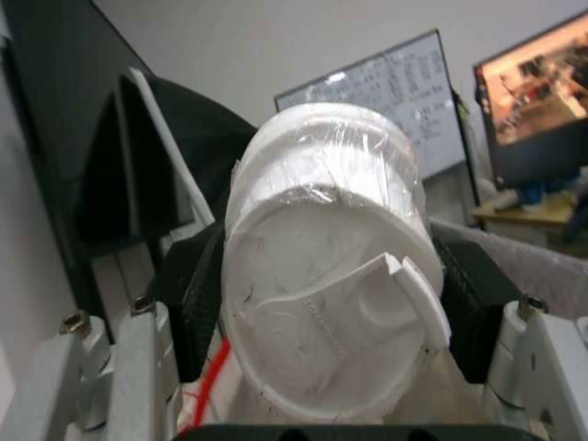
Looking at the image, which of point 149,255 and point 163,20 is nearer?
point 149,255

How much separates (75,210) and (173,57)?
6.907 ft

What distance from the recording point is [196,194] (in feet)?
3.574

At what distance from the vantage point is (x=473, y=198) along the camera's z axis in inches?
106.99

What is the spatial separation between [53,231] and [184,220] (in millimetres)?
563

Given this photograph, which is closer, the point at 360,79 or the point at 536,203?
the point at 536,203

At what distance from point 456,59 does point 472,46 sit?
16.2 cm

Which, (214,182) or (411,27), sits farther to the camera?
(411,27)

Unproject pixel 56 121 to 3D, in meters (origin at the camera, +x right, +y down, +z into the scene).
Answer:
(-0.482, -0.152, 0.598)

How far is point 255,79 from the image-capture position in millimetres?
2430

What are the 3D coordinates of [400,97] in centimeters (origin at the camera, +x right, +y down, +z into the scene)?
(85.8, -74.3, 237.3)

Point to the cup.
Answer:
[331,258]

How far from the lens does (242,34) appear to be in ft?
7.896

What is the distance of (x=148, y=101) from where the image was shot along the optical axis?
101.7 cm

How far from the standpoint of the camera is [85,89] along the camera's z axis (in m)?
0.732

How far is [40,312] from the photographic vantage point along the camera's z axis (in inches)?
26.92

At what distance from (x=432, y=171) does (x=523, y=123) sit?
1.465 metres

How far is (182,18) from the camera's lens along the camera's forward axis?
237.5 centimetres
